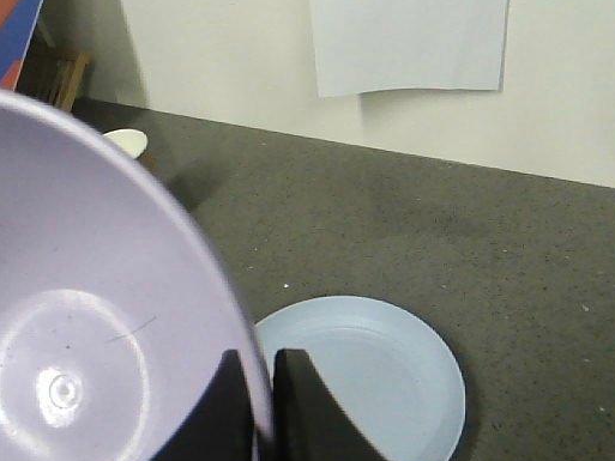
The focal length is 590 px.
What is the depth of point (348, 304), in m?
0.595
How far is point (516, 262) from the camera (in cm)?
62.7
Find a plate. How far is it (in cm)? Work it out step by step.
Location: (389, 370)
Edges: (291, 305), (460, 434)
Apparent size = √((460 - 291)² + (434 - 305)²) = 213 px
Physical size ≈ 20.4 cm
Depth = focal length × physical size / apparent size = 590 × 20.4 / 213 = 56.5 cm
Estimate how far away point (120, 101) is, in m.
1.127
